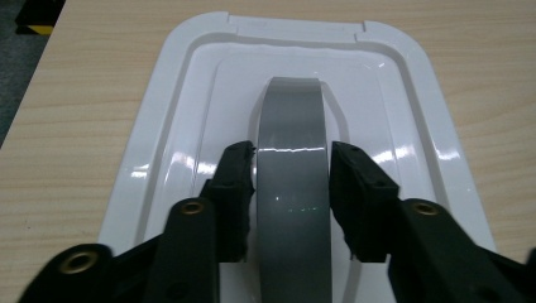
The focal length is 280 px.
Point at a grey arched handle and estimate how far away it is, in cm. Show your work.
Pixel: (291, 119)
Edges: (257, 191), (327, 189)
Span in pixels = √((327 − 257)² + (191 − 189)²) = 70 px
Physical span ≈ 2.3 cm
Distance from the camera = focal length × physical span / span in pixels = 280 × 2.3 / 70 = 9.2 cm
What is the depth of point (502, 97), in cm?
17.5
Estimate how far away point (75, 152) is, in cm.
14.5
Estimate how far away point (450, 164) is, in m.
0.143
